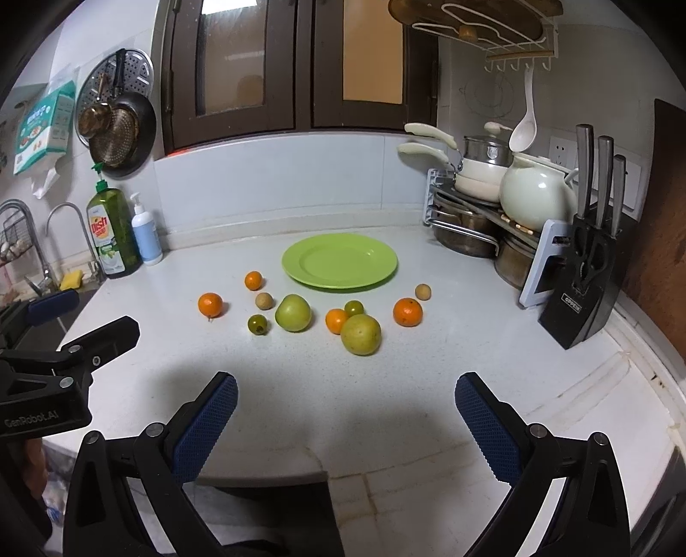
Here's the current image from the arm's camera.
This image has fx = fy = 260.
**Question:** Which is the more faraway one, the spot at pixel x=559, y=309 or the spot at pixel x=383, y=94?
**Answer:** Given the spot at pixel x=559, y=309 and the spot at pixel x=383, y=94, the farther one from the lens is the spot at pixel x=383, y=94.

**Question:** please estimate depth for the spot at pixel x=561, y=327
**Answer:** The distance between the camera and the spot at pixel x=561, y=327 comes out to 32.7 cm.

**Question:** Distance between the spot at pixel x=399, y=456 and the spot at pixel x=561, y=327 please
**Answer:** A string stretched from the spot at pixel x=399, y=456 to the spot at pixel x=561, y=327 would measure 33.6 cm.

